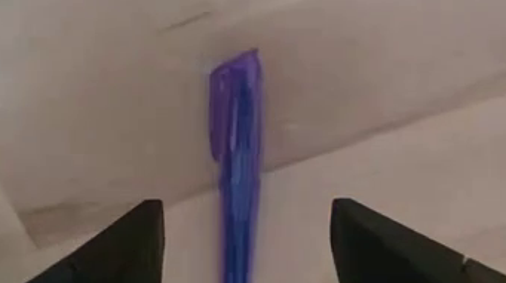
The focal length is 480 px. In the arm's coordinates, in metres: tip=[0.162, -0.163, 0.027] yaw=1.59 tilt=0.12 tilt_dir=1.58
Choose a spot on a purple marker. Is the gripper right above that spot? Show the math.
Purple marker: at (235, 77)
Going straight down, the gripper lands at: (227, 167)
Gap right in the picture ~ 0.002 m
Gap up in the picture ~ 0.026 m
Picture right, in the arm's axes = (cos(yaw), sin(yaw)) = (cos(1.59), sin(1.59)) = (-0.019, 1.000)
Picture up, in the arm's axes = (-sin(yaw), cos(yaw)) = (-1.000, -0.019)
Move = gap right * picture right + gap up * picture up = 0.002 * (-0.019, 1.000) + 0.026 * (-1.000, -0.019) = (-0.026, 0.002) m
Goal = tip + move = (0.162, -0.163) + (-0.026, 0.002) = (0.136, -0.161) m
Distance to move = sqrt((-0.026)**2 + 0.002**2) = 0.026 m
Lined up (within 0.02 m)? 0.026 >= 0.02, so no
